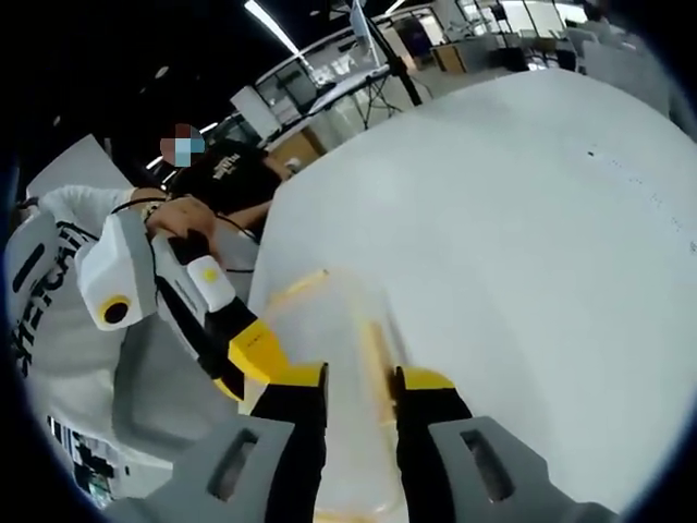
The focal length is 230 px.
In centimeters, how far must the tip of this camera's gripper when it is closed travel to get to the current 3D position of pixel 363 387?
7.2

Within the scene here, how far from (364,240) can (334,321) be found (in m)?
0.111

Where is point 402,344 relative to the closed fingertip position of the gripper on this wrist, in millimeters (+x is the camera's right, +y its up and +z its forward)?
(27, -12, 59)

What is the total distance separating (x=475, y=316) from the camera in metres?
0.167

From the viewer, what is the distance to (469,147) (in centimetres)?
29.9

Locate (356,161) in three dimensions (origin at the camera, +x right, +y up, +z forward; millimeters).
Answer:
(-2, 223, 461)

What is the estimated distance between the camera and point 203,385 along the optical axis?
0.799 feet

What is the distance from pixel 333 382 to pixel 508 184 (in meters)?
0.290

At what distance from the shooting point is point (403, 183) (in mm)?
325

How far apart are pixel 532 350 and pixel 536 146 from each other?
291 millimetres

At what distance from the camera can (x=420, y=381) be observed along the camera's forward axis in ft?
0.287

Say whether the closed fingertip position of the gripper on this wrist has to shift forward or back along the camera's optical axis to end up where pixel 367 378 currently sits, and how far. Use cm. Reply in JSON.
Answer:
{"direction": "forward", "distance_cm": 5.6}

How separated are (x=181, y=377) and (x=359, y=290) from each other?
0.283m

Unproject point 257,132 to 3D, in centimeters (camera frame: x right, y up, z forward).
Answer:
(-215.0, 286.9, 403.3)

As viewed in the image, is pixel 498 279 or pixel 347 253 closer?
pixel 498 279

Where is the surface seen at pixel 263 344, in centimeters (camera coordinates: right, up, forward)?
(-5.1, -4.3, 11.3)

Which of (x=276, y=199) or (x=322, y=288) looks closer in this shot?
(x=322, y=288)

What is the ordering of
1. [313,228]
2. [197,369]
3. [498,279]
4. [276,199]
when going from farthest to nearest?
[276,199] > [313,228] > [197,369] > [498,279]

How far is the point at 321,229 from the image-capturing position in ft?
1.188

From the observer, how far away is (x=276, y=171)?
3.161 feet

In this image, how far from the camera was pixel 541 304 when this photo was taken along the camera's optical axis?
0.455ft

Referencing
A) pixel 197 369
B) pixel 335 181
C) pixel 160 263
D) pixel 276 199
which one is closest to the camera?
pixel 160 263

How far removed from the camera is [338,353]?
213 millimetres

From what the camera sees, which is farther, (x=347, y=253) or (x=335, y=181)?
(x=335, y=181)

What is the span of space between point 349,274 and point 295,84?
17.577 ft

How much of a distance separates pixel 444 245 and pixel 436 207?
0.062 metres

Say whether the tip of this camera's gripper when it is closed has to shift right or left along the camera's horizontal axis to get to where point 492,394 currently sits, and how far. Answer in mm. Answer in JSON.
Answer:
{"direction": "right", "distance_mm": 85}
